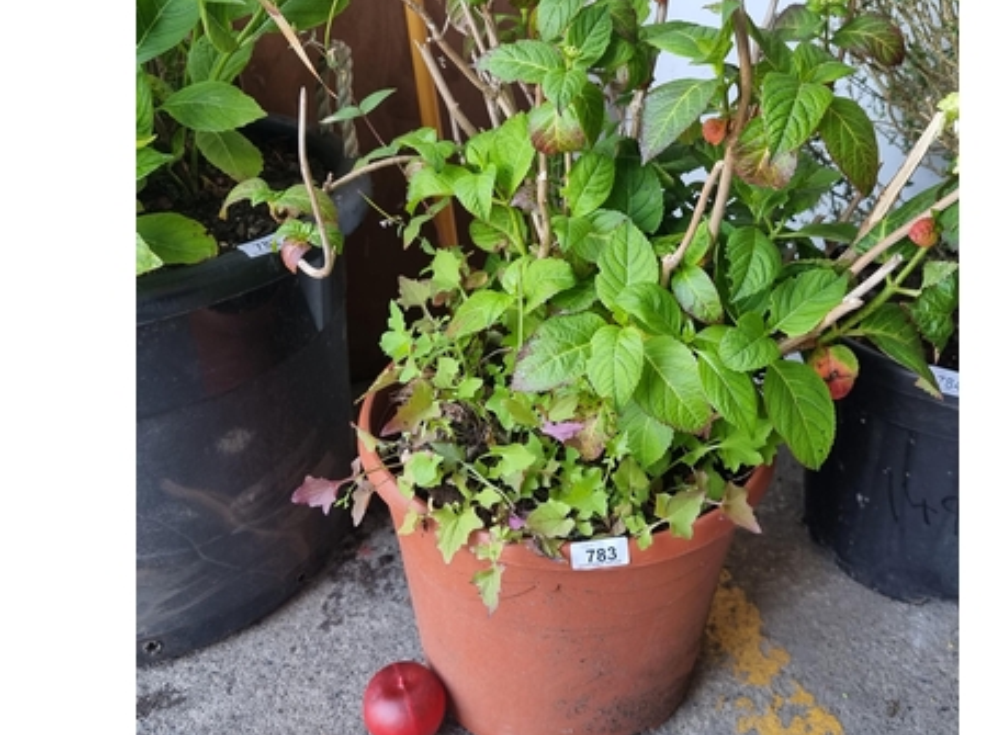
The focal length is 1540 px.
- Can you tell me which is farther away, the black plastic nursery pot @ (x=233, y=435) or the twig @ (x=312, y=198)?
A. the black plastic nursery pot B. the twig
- A. the black plastic nursery pot
